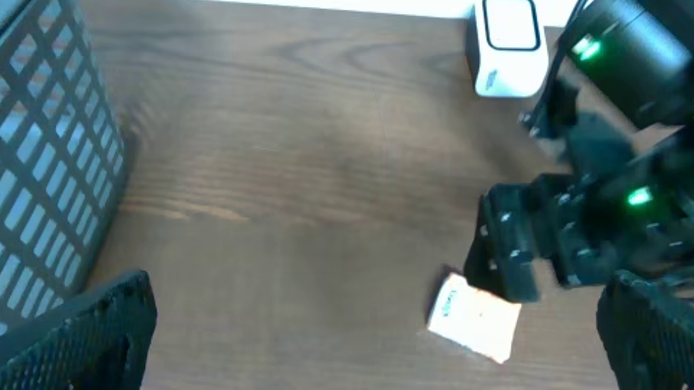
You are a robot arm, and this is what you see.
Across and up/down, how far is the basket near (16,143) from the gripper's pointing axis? Go 8.7 inches left and 2.4 inches down.
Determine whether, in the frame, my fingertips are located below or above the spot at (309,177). In the frame, the fingertips are below the spot at (309,177).
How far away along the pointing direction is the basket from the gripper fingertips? Estimated 7.2 inches.
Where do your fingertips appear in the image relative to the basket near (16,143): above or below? The fingertips appear below the basket near (16,143) in the image.
